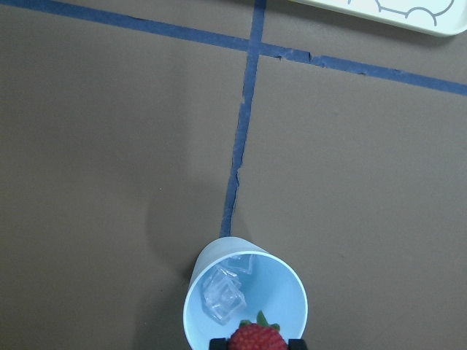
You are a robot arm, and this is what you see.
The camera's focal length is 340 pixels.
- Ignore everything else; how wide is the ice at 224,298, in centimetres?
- 3.5 centimetres
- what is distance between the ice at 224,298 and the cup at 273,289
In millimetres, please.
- 42 millimetres
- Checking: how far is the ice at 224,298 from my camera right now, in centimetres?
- 27.0 centimetres
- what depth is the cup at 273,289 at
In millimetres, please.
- 255 millimetres
